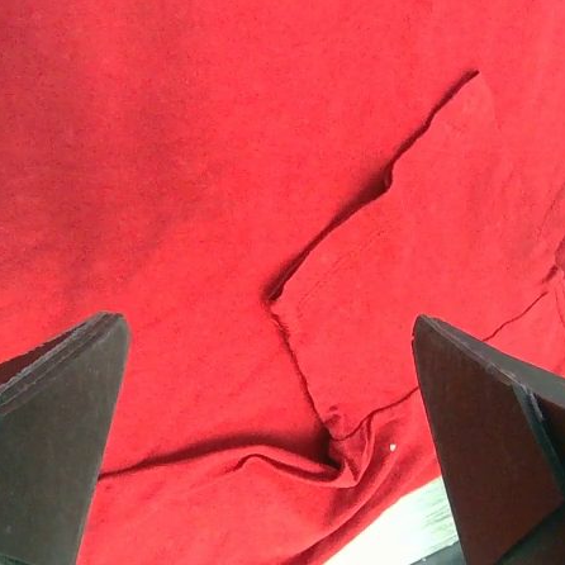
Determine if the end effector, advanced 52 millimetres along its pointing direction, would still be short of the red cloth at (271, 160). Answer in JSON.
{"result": true}
